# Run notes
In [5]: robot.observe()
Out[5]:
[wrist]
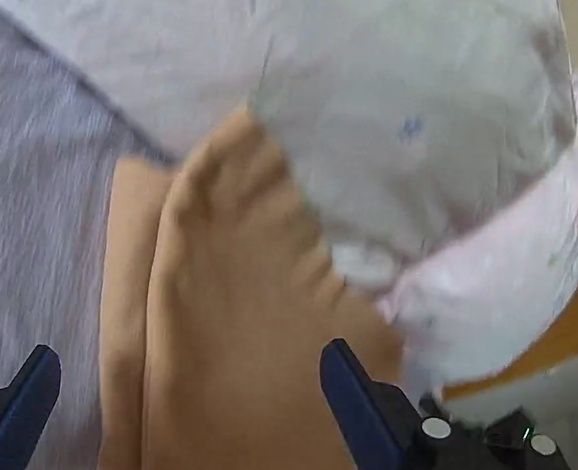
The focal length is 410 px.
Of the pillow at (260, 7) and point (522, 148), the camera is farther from point (522, 148).
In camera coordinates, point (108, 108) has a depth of 184 millimeters.
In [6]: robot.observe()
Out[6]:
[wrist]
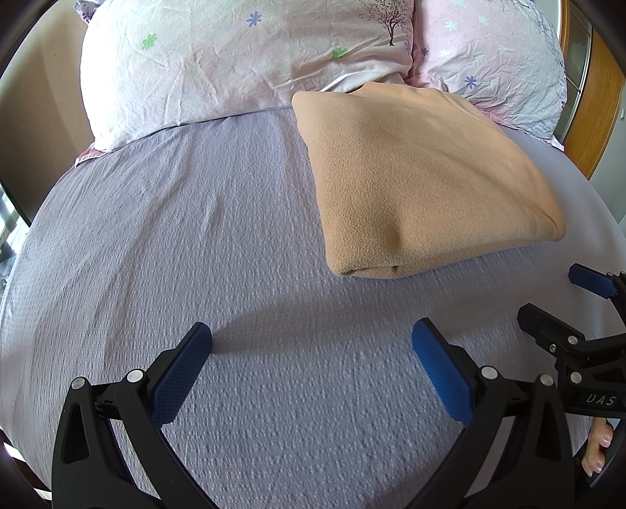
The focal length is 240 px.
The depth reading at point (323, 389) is 101 millimeters.
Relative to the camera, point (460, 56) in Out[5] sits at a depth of 202 millimeters.
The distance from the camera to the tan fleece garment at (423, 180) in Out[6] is 120 millimeters.
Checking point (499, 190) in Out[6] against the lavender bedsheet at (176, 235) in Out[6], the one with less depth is point (499, 190) in Out[6].
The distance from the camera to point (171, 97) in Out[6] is 214 millimeters.
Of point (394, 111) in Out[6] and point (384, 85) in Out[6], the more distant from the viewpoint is point (384, 85) in Out[6].
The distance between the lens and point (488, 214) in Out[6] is 112 millimeters.
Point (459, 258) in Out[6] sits 131 millimeters from the camera.
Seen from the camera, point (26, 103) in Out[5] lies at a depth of 138 millimeters.
